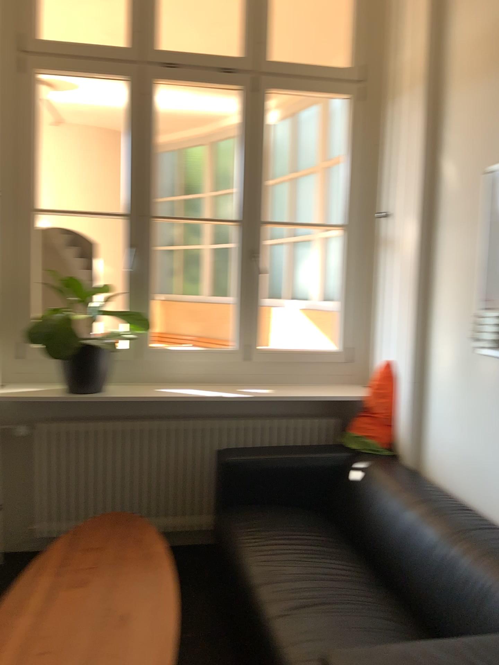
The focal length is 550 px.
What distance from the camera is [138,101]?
3.00 meters

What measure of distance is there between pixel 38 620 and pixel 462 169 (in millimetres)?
2278

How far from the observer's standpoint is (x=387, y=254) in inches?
118

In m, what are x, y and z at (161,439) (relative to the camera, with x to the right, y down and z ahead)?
(-0.48, 0.59, 2.99)

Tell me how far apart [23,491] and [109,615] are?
50.7 inches

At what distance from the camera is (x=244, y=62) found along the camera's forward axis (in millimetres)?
3059

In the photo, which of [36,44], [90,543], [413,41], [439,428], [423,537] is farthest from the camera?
[36,44]

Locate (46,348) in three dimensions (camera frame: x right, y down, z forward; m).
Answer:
(-0.98, 0.08, 2.65)

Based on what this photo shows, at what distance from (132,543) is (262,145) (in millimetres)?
2144

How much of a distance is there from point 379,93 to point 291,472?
216cm

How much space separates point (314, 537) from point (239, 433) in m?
0.88

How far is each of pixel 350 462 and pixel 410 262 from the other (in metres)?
1.01

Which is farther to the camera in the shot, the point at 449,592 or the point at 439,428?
the point at 439,428

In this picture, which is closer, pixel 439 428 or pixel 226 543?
pixel 226 543

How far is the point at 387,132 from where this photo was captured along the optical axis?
304 cm

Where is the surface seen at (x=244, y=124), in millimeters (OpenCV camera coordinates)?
(-35, -1142, 3070)

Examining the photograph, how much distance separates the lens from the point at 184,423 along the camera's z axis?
9.91 feet

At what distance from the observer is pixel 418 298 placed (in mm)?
2617

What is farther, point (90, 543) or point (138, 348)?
point (138, 348)

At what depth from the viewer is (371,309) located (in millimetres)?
3205

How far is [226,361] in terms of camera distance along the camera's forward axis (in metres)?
3.18

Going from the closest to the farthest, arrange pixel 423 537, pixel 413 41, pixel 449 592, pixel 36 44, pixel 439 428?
pixel 449 592 → pixel 423 537 → pixel 439 428 → pixel 413 41 → pixel 36 44

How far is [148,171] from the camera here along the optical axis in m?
3.04
